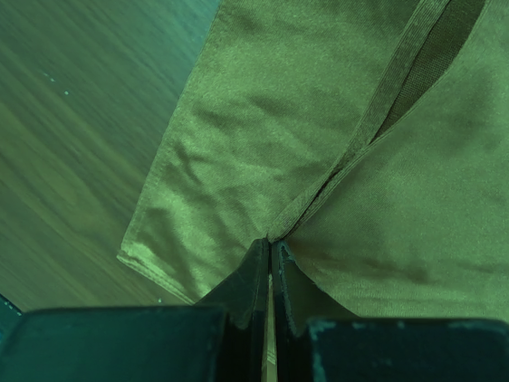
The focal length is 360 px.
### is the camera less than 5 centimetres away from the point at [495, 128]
no

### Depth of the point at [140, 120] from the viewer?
19.3 centimetres.

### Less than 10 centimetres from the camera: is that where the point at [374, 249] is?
no

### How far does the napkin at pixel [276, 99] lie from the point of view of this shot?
About 16.1 centimetres from the camera.

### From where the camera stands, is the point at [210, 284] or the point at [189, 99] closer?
That would be the point at [189, 99].

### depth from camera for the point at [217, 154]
Looks like 18.5 centimetres.

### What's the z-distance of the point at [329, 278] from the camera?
It's roughly 19.0 centimetres from the lens.

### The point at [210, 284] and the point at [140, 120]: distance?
Looks like 10.9 centimetres.

